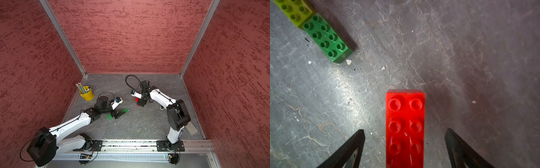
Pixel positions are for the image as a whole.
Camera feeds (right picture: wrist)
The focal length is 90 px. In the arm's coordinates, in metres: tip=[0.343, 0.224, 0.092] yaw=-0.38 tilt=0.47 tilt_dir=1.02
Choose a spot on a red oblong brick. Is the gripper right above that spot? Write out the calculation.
Red oblong brick: at (405, 123)
Going straight down, the gripper lands at: (404, 136)
Gap right in the image ~ -0.001 m
Gap up in the image ~ 0.020 m
Image right, in the arm's axes = (cos(yaw), sin(yaw)) = (cos(-0.38), sin(-0.38)) = (0.929, -0.371)
Image up, in the arm's axes = (-sin(yaw), cos(yaw)) = (0.371, 0.929)
Move = gap right * image right + gap up * image up = -0.001 * (0.929, -0.371) + 0.020 * (0.371, 0.929) = (0.006, 0.019) m
Goal = tip + move = (0.343, 0.224) + (0.006, 0.019) = (0.349, 0.243) m
Length of the move = sqrt(0.006**2 + 0.019**2) = 0.01992 m
Lined up (within 0.02 m)? 0.01992 < 0.02, so yes
